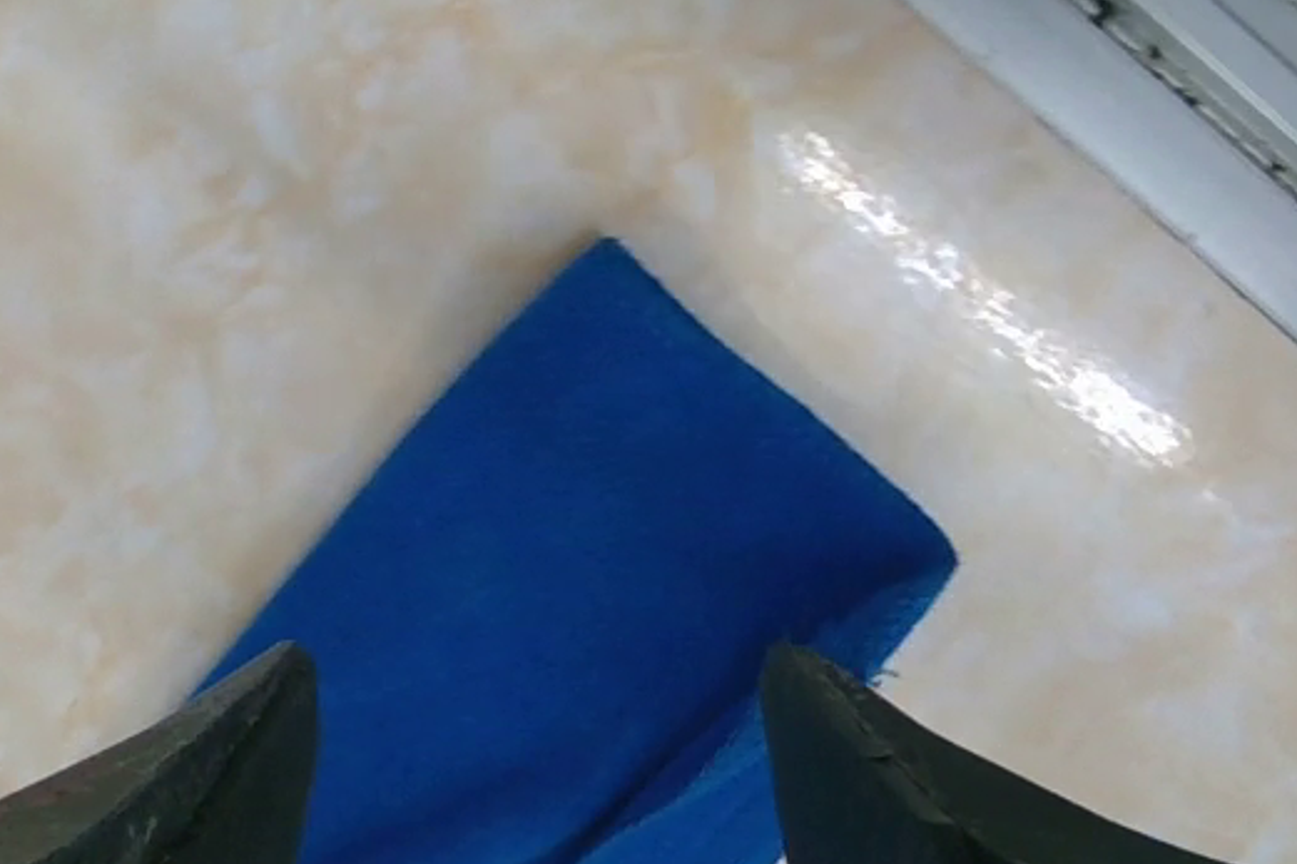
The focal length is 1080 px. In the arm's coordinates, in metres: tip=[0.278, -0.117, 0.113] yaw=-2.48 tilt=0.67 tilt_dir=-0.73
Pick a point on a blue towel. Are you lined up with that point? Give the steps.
Blue towel: pixel (616, 521)
Going straight down, the gripper lands at: (612, 522)
Gap right in the image: about 0.001 m
Gap up in the image: about 0.000 m
Image right, in the arm's axes = (cos(yaw), sin(yaw)) = (cos(-2.48), sin(-2.48)) = (-0.789, -0.614)
Image up, in the arm's axes = (-sin(yaw), cos(yaw)) = (0.614, -0.789)
Move = gap right * image right + gap up * image up = 0.001 * (-0.789, -0.614) + 0.000 * (0.614, -0.789) = (-0.001, -0.001) m
Target = tip + move = (0.278, -0.117) + (-0.001, -0.001) = (0.277, -0.118) m
Distance to move = sqrt((-0.001)^2 + (-0.001)^2) = 0.001 m
Lined up (within 0.02 m)? 0.001 < 0.02, so yes
